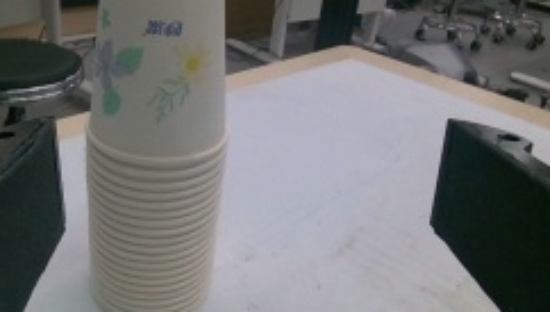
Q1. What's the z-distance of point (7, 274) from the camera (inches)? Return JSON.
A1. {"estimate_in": 2.9}

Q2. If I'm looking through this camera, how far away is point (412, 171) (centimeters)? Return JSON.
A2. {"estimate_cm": 46.1}

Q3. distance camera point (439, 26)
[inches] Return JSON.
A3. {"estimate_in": 132.2}

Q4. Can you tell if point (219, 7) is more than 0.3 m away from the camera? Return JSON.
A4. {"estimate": false}

